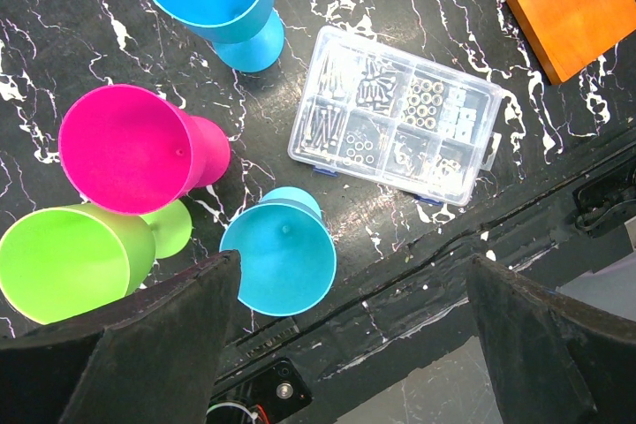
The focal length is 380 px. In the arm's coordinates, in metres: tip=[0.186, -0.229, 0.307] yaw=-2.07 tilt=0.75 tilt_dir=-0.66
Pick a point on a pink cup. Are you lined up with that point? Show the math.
Pink cup: pixel (145, 152)
Going straight down, the gripper lands at: (317, 197)
Gap right in the image: about -0.151 m
Gap up in the image: about 0.047 m
Image right, in the arm's axes = (cos(yaw), sin(yaw)) = (cos(-2.07), sin(-2.07)) = (-0.479, -0.878)
Image up, in the arm's axes = (-sin(yaw), cos(yaw)) = (0.878, -0.479)
Move = gap right * image right + gap up * image up = -0.151 * (-0.479, -0.878) + 0.047 * (0.878, -0.479) = (0.114, 0.110) m
Target = tip + move = (0.186, -0.229) + (0.114, 0.110) = (0.300, -0.119) m
Length of the move = sqrt(0.114^2 + 0.110^2) = 0.158 m
Lined up (within 0.02 m)? 0.158 >= 0.02, so no
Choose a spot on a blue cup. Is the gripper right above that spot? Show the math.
Blue cup: pixel (277, 233)
Going straight down, the gripper lands at: (317, 197)
Gap right in the image: about -0.040 m
Gap up in the image: about -0.024 m
Image right, in the arm's axes = (cos(yaw), sin(yaw)) = (cos(-2.07), sin(-2.07)) = (-0.479, -0.878)
Image up, in the arm's axes = (-sin(yaw), cos(yaw)) = (0.878, -0.479)
Move = gap right * image right + gap up * image up = -0.040 * (-0.479, -0.878) + (-0.024) * (0.878, -0.479) = (-0.002, 0.047) m
Target = tip + move = (0.186, -0.229) + (-0.002, 0.047) = (0.184, -0.182) m
Length of the move = sqrt((-0.002)^2 + 0.047^2) = 0.047 m
Lined up (within 0.02 m)? 0.047 >= 0.02, so no
